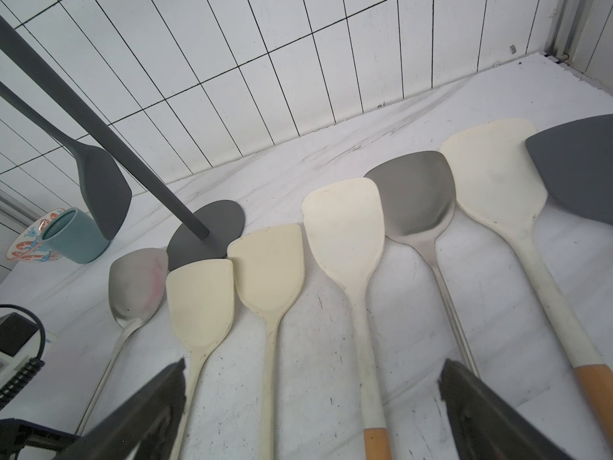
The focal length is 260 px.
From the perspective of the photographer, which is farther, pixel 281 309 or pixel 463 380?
pixel 281 309

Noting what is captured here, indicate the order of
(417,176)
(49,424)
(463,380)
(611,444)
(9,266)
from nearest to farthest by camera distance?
(463,380) < (611,444) < (417,176) < (49,424) < (9,266)

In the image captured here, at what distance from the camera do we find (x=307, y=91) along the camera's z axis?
0.471 meters

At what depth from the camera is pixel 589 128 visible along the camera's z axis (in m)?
0.235

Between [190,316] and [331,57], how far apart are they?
0.423 m

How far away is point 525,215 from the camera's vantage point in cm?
23.6

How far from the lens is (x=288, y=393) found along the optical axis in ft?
0.770

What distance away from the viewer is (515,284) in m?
0.217

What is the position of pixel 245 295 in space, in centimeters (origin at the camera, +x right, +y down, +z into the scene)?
(-7.0, 7.0, 29.9)

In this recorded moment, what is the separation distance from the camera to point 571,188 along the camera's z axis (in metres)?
0.226

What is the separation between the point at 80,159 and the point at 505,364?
450mm

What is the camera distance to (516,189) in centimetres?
24.7

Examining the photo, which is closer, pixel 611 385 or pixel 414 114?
pixel 611 385

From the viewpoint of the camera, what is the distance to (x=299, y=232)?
297 millimetres

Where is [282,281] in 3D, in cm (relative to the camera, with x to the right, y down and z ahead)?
(-2.6, 5.4, 28.8)

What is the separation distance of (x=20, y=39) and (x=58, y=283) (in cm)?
42.2

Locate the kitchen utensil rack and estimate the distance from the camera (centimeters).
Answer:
[114, 147], 29.2 centimeters

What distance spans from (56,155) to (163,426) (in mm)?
716
